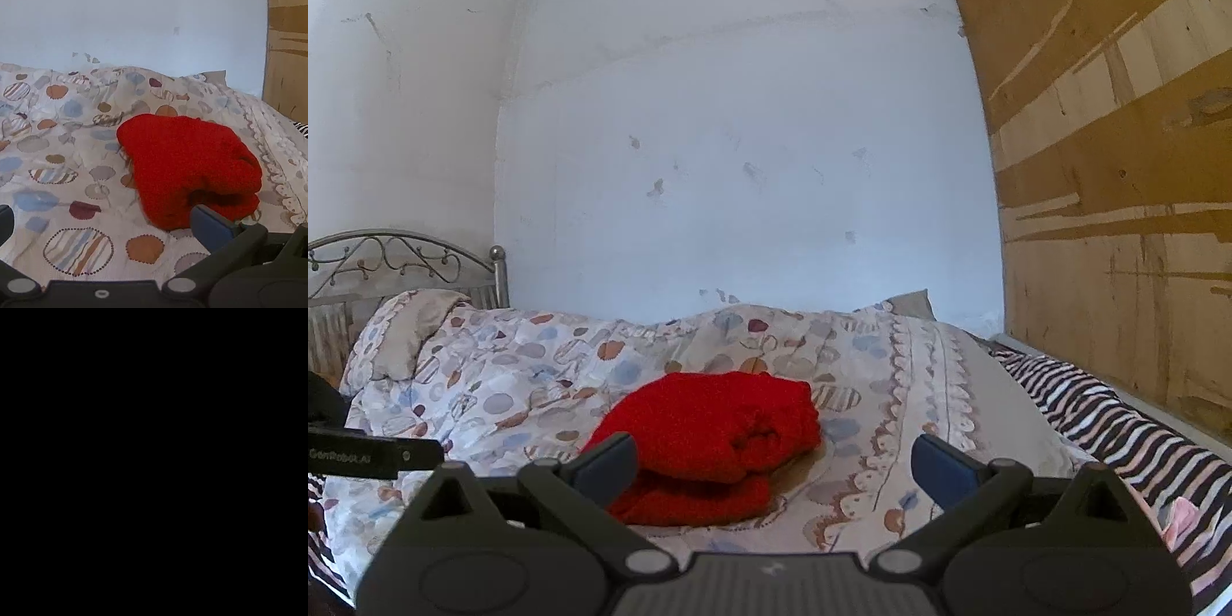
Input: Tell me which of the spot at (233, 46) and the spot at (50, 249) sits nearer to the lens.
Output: spot at (50, 249)
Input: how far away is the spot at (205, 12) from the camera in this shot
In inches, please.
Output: 58.7
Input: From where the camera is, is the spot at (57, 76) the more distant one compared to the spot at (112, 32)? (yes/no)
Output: no
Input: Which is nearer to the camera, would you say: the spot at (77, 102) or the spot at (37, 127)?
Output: spot at (37, 127)
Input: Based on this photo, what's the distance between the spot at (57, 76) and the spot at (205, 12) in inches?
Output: 45.1
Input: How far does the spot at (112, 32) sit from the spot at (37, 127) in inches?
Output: 43.4
